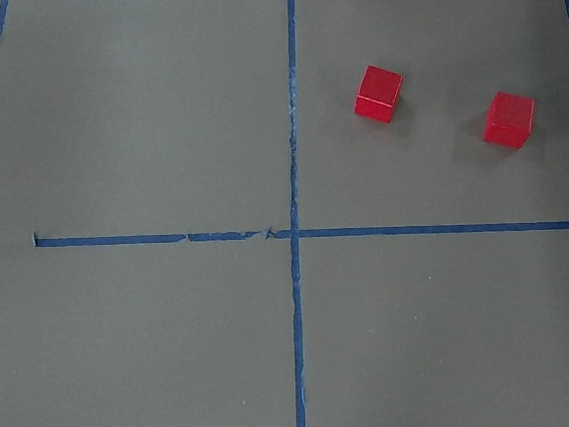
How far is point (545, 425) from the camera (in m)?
0.758
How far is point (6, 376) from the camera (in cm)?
75.5
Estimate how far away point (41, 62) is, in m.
0.919
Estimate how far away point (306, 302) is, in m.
0.805
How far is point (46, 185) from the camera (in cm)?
84.7
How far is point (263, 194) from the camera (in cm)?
85.4
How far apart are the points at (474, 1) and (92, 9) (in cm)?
54.1
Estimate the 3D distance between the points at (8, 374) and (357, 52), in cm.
57.7
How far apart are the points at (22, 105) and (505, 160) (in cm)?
62.9
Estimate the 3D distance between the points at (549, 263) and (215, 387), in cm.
41.9
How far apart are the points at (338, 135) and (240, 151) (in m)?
0.128
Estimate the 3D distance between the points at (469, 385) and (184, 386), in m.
0.318
